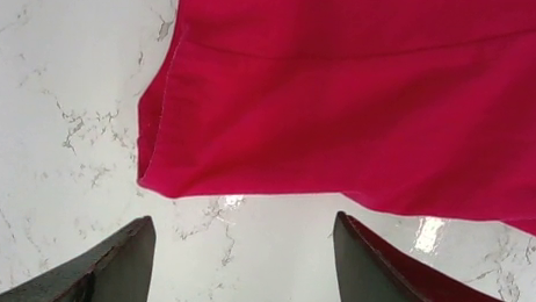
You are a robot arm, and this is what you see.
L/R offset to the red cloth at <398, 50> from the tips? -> Best guess: 3.0 inches to the right.
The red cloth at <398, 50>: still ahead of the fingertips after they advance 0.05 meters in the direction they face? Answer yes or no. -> Yes
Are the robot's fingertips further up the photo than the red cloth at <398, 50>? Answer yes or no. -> No.
